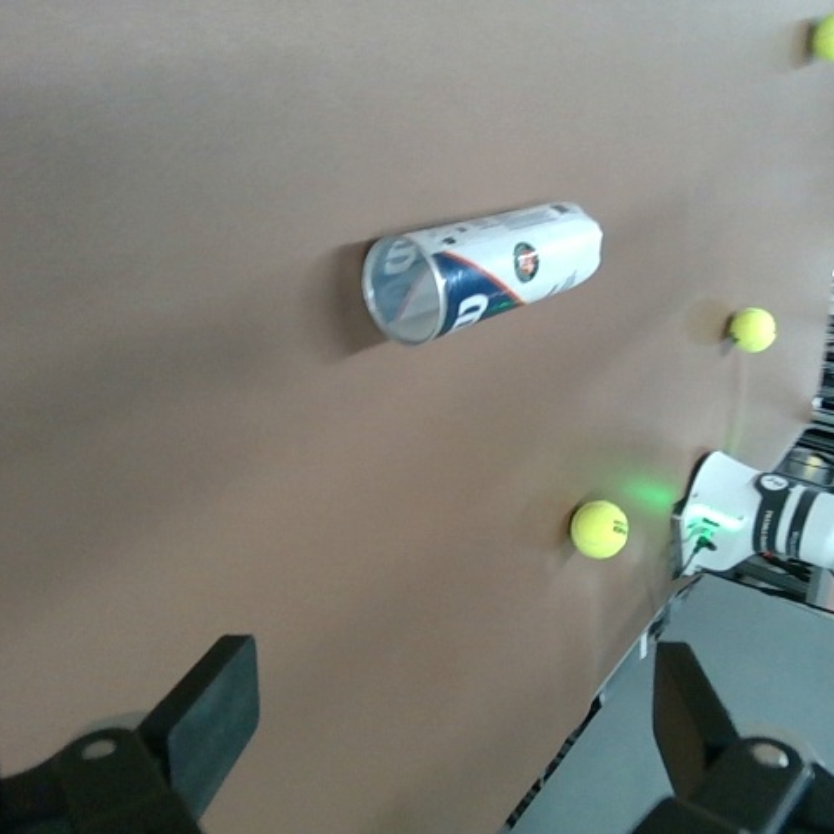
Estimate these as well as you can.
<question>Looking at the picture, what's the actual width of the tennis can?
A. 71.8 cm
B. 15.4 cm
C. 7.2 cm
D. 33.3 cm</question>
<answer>C</answer>
